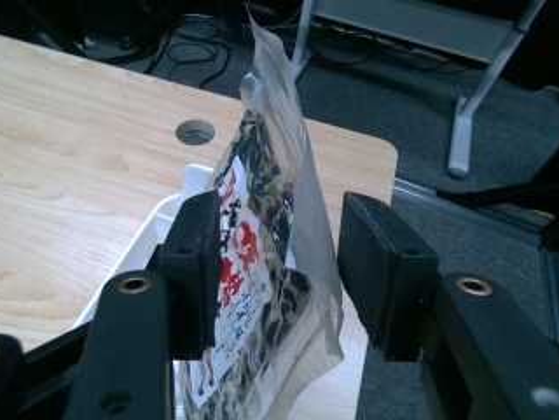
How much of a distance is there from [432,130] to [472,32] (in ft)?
1.15

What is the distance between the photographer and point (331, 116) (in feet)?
4.90

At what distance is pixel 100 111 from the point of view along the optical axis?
47.4 cm

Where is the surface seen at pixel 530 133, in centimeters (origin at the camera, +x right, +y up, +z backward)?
(98.3, 30.0, -157.8)

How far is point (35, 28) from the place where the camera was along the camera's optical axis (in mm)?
1369

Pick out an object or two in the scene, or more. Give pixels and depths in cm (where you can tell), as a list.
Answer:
- tray [158, 224]: 32.9 cm
- bag [262, 165]

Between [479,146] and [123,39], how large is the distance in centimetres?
150.9

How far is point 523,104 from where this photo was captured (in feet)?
5.57

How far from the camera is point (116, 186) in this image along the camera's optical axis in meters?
0.40

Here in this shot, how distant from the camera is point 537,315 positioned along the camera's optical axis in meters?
1.09

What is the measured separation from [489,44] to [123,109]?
4.501 ft

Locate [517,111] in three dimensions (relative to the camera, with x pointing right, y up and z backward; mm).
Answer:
(987, 411, -1663)

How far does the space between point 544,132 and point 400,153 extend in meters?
0.65

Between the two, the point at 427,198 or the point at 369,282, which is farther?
the point at 427,198

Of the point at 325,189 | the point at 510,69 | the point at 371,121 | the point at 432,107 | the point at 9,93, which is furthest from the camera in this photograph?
the point at 510,69

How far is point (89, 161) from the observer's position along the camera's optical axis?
420 mm

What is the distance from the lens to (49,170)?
1.326ft

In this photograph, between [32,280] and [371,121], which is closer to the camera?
[32,280]
